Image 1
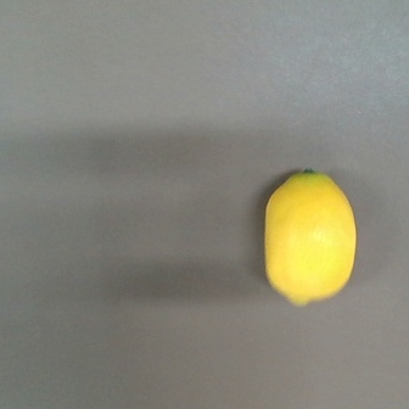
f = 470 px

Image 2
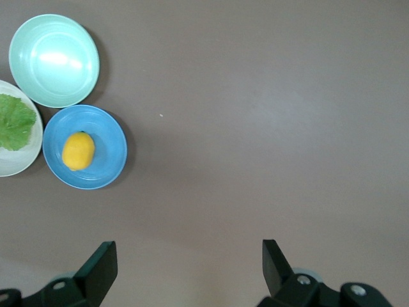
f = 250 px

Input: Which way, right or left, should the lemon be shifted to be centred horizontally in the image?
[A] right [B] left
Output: A
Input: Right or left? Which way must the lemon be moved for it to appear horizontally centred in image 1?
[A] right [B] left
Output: B
